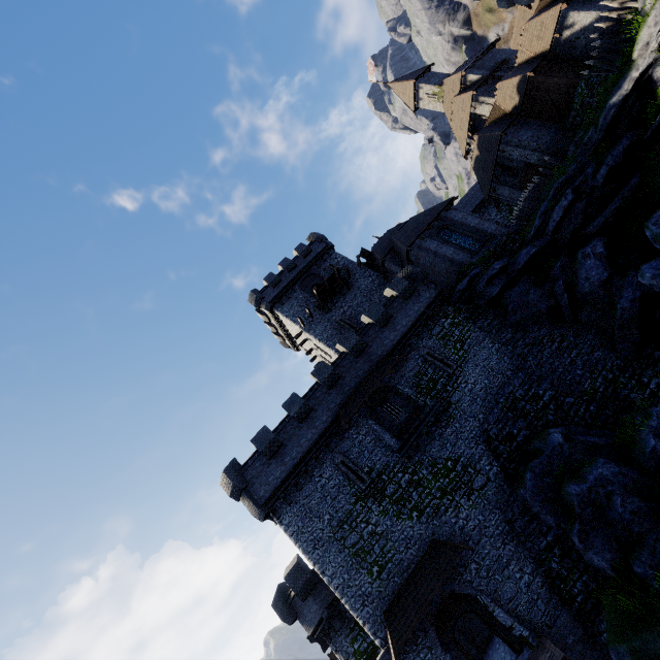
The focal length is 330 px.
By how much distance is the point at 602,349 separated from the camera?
19906mm

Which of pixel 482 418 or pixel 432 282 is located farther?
pixel 432 282

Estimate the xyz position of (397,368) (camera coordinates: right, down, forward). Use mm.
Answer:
(4717, 2701, 23047)

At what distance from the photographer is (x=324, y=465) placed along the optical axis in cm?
2103

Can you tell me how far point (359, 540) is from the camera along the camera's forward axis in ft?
61.0

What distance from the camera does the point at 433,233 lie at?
28453 mm

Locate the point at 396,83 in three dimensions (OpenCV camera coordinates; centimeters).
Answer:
(906, -3366, 4497)

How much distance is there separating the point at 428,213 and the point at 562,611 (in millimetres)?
27956

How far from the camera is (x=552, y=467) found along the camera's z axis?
635 inches

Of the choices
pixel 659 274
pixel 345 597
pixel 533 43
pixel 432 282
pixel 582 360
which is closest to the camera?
pixel 659 274

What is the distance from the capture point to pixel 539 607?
51.2 ft

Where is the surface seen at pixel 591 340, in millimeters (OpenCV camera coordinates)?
(16116, 668, 20344)

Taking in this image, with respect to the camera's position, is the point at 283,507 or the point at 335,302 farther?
the point at 335,302

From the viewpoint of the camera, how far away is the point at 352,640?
20.4 metres

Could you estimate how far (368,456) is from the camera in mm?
20703

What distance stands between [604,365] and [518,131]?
20.8 m

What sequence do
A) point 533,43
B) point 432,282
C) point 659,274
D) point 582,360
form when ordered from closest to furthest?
1. point 659,274
2. point 582,360
3. point 432,282
4. point 533,43

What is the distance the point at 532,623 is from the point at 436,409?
415 inches

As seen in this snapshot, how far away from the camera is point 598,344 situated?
20.1 metres

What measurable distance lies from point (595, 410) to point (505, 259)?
36.9ft

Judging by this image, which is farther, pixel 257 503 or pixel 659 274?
pixel 257 503

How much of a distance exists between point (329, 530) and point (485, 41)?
10329 cm

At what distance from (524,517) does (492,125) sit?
32017 millimetres
